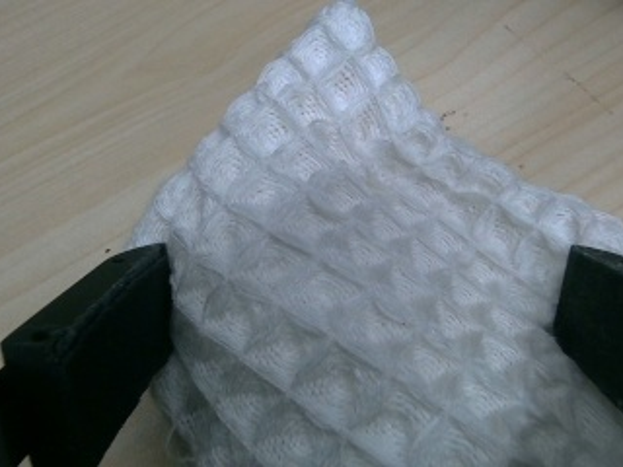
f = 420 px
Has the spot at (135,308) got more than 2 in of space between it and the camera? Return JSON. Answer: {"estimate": true}
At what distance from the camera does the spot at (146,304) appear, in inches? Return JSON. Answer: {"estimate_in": 3.1}
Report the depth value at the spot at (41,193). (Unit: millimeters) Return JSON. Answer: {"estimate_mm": 136}
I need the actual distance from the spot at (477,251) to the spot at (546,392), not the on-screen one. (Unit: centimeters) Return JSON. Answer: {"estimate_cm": 3.0}
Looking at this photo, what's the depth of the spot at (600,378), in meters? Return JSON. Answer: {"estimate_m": 0.072}
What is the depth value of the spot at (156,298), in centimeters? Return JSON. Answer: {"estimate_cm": 8.1}
